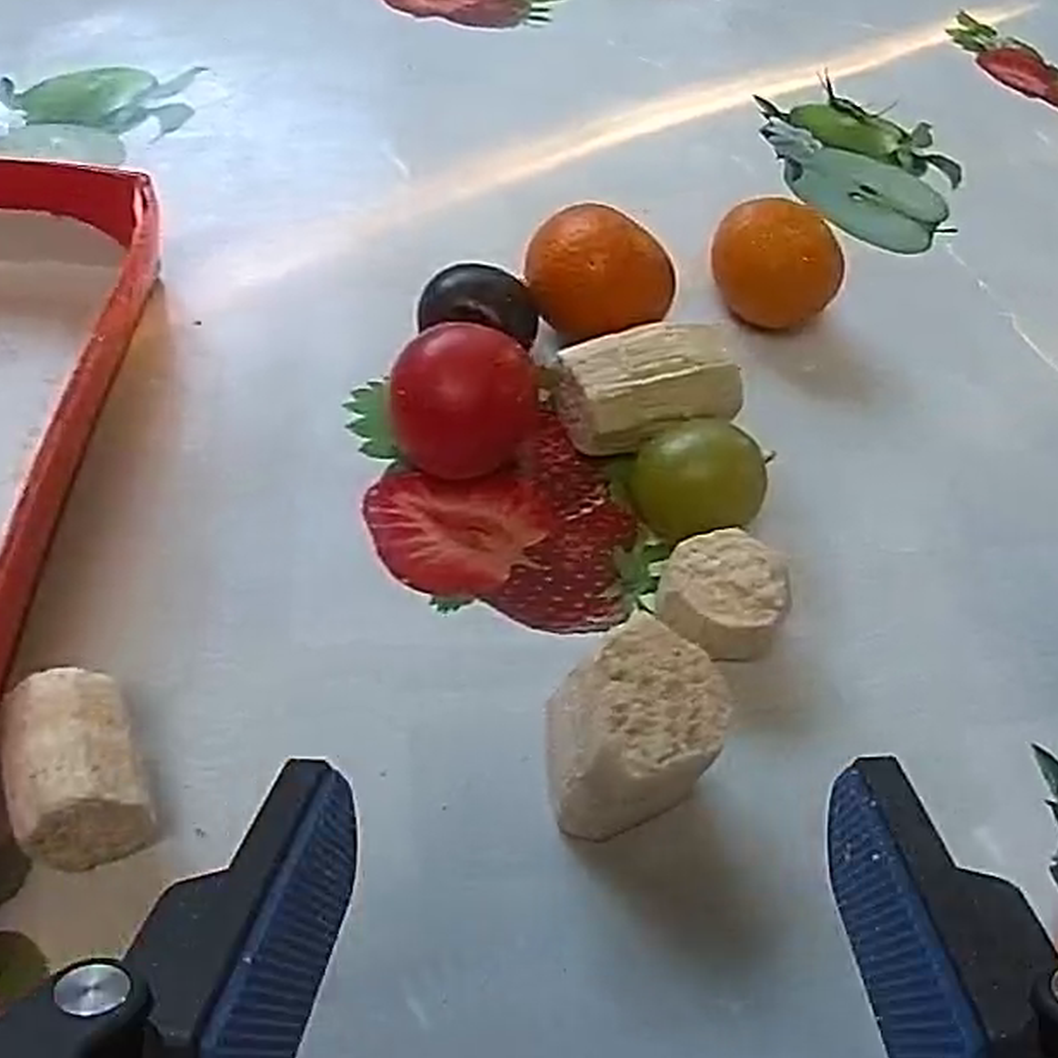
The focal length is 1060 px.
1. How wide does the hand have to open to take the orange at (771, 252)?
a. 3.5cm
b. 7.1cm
a
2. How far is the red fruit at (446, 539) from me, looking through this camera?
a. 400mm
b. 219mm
b
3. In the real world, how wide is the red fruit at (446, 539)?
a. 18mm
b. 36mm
b
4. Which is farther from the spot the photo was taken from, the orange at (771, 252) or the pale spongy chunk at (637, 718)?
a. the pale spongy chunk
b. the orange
b
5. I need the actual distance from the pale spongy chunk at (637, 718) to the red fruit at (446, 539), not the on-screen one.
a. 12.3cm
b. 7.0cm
b
